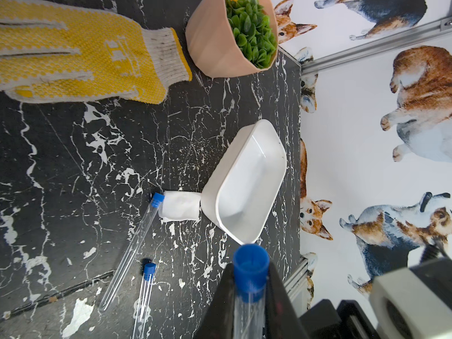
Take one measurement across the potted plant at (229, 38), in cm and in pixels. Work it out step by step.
Physical size ≈ 15.6 cm
Edge pixels: (186, 38), (277, 38)
Size in the image = 277 − 186 = 91 px
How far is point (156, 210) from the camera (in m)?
0.303
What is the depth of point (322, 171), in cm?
75.6
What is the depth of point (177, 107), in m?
0.333
